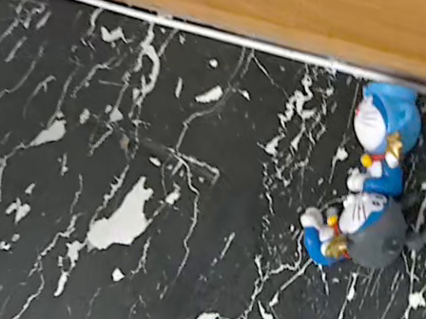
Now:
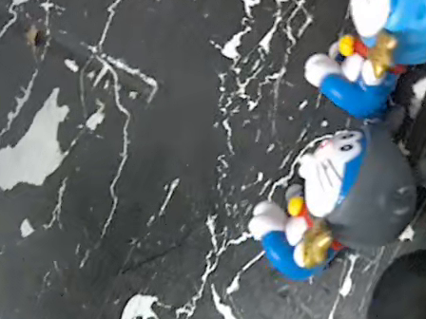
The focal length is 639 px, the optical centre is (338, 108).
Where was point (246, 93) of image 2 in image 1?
[282, 175]
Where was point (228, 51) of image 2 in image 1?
[269, 149]
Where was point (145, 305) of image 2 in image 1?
out of view
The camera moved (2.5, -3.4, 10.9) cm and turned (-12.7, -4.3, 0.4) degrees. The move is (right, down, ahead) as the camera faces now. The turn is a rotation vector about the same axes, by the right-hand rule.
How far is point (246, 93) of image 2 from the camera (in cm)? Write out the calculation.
Match in image 1: (282, 175)
Lens distortion: small, but non-square pixels can throw off triangulation
Estimated depth: about 20.0 cm
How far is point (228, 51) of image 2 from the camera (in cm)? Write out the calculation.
Match in image 1: (269, 149)
Lens distortion: small
Without the rotation = (269, 149) rotated by (12.7, 4.3, -0.4) degrees = (317, 7)
Parallax in x = 317 - 228 = 89 px
Pixels from centre = 317 - 338 = -21 px
Depth = (focal length * move right - pixels from centre * move ahead) / parallax = (639 * 2.5 - (-21) * 10.9) / 89 = (1597.5 - (-228.9)) / 89 = 1826.4 / 89 = 20.5 cm
